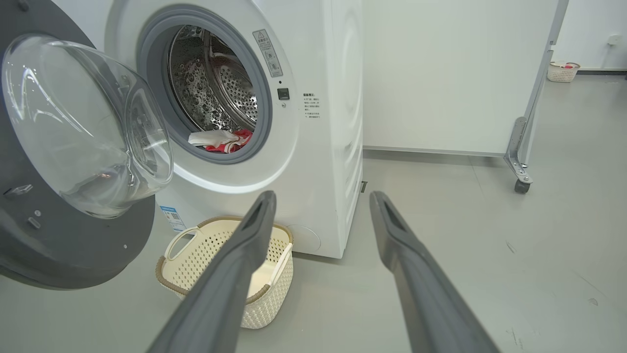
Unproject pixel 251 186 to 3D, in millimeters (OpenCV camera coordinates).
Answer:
(-157, -25, 598)

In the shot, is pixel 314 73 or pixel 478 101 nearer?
pixel 314 73

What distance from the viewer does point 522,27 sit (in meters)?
0.710

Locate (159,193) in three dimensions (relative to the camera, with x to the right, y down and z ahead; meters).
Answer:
(-0.455, -0.009, 0.703)

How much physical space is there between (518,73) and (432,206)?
530 mm

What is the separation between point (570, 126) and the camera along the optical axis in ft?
4.272

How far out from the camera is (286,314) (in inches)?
22.84

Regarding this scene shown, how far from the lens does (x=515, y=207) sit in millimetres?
816

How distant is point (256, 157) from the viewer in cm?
55.3

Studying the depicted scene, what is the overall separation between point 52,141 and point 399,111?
0.987 meters

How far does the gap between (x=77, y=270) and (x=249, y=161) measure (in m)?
0.358

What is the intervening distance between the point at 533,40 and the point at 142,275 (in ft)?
4.640

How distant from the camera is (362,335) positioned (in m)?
0.523

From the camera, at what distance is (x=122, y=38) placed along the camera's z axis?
47.7cm

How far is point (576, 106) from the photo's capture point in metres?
1.553

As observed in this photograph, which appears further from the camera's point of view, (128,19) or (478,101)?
(478,101)

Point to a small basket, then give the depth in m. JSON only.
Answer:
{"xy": [561, 70], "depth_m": 1.983}
